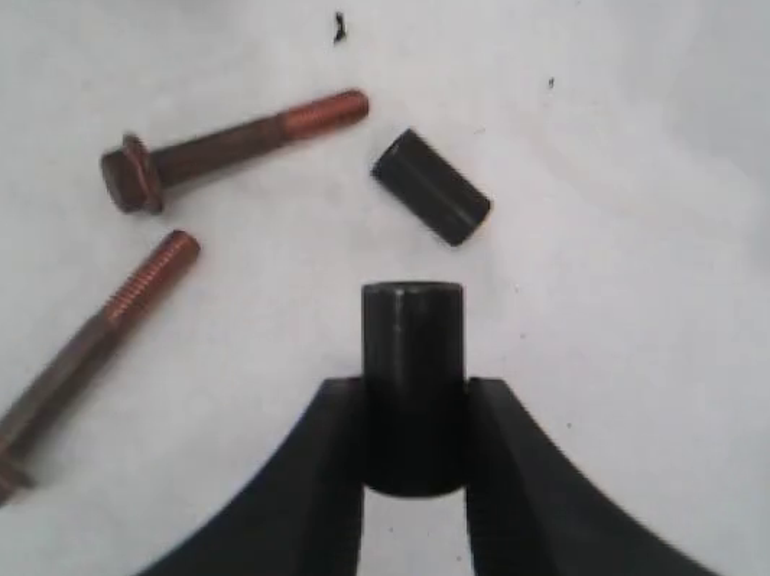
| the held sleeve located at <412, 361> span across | 15 millimetres |
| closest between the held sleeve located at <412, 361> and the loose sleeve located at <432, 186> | The held sleeve |
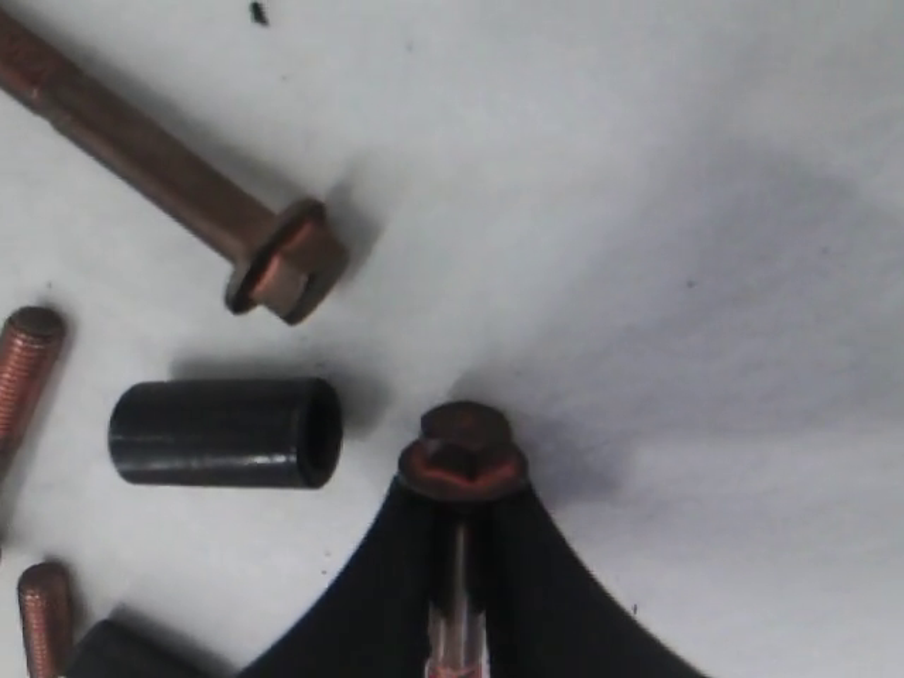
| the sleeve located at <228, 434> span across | 17 millimetres |
